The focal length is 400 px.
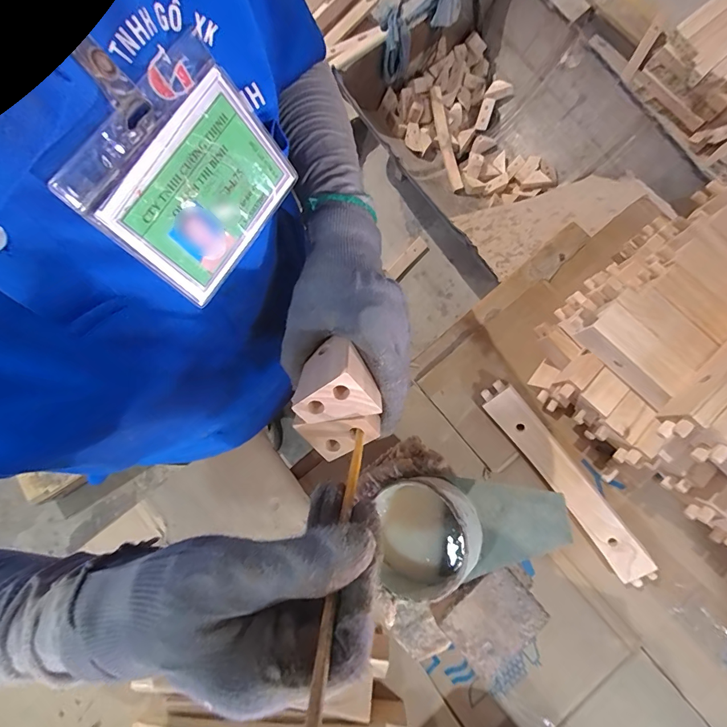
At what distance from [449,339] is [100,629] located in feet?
1.46

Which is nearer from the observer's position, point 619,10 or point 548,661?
point 548,661

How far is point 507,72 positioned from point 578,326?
1.20 meters

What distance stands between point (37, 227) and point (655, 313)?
0.46 m

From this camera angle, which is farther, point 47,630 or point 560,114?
point 560,114

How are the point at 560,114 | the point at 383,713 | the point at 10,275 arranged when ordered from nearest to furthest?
the point at 10,275 < the point at 383,713 < the point at 560,114

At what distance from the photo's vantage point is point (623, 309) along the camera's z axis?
1.224 feet

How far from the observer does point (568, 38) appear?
1.07m

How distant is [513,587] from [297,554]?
221 millimetres

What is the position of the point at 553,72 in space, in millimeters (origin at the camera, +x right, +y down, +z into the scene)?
(538, -824, 1143)

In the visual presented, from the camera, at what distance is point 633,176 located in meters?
1.08

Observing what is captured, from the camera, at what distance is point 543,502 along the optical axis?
29.6cm

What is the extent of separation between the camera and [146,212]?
191 mm

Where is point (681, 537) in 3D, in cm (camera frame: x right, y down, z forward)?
(37.8, 20.7, 47.9)

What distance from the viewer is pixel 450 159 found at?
1.24 meters

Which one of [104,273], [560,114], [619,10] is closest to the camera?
[104,273]

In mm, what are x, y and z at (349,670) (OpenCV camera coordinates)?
(-5, 109, 143)

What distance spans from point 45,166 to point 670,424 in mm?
448

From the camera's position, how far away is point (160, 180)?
19.1 cm

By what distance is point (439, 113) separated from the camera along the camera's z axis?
122.3 cm

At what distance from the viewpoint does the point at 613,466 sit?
479mm

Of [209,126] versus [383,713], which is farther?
[383,713]
